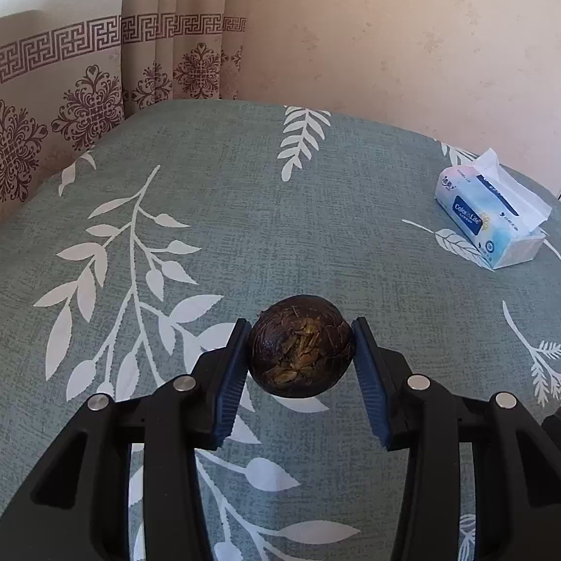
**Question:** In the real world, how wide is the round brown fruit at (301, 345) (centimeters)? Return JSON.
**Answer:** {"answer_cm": 4}

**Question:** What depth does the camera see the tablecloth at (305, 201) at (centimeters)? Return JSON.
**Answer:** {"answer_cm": 29}

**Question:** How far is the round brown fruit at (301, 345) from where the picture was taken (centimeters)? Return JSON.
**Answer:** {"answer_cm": 10}

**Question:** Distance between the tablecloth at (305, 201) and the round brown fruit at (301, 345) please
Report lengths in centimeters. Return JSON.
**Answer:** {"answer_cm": 21}

